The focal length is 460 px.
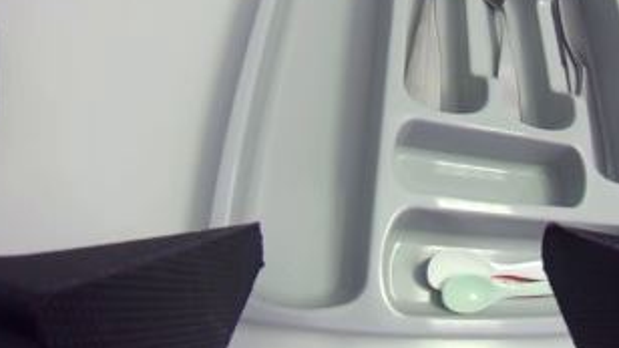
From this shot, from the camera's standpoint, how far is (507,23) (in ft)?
1.108

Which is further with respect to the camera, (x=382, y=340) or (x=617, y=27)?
(x=617, y=27)

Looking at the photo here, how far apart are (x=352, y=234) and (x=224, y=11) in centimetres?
19.0

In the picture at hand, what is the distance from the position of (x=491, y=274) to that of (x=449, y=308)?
37 millimetres

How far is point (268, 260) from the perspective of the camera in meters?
0.261

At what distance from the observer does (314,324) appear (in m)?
0.222

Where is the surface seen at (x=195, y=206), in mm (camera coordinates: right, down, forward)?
(-69, 20, 271)

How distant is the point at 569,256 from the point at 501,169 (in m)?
0.210

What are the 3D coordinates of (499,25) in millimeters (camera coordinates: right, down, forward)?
(153, -121, 335)

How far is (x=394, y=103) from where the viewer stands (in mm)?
253

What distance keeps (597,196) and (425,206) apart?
117 mm

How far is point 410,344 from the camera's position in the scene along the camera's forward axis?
9.80 inches

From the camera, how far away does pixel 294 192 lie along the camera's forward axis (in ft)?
0.910

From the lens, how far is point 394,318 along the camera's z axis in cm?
22.2

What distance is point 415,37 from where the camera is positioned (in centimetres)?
32.5

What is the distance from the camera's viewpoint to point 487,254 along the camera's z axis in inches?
10.45

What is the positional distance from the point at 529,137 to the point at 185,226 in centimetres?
21.4

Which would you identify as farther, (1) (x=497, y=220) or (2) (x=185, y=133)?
(2) (x=185, y=133)

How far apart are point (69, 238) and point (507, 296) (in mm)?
270

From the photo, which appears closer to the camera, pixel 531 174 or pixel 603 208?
pixel 603 208

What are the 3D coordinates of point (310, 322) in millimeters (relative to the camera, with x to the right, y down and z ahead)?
(-2, 74, 222)
